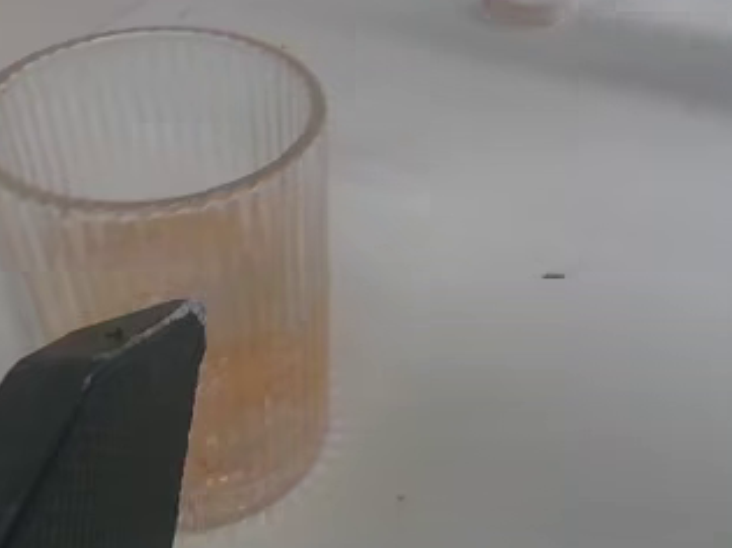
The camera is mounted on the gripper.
In the depth comparison of the spot at column 98, row 49 and the spot at column 445, row 49, the closer one is the spot at column 98, row 49.
In the depth comparison of the spot at column 289, row 12 and the spot at column 424, row 386, the closer one is the spot at column 424, row 386.
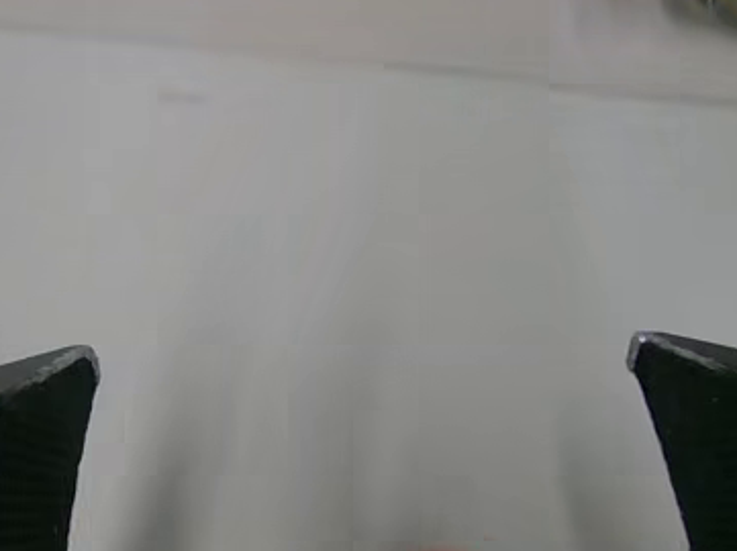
In the depth comparison of the spot at column 403, row 66 and the spot at column 323, row 241, the closer one is the spot at column 323, row 241.
In the depth comparison of the spot at column 527, row 5 and the spot at column 156, row 319, the closer one is the spot at column 156, row 319.
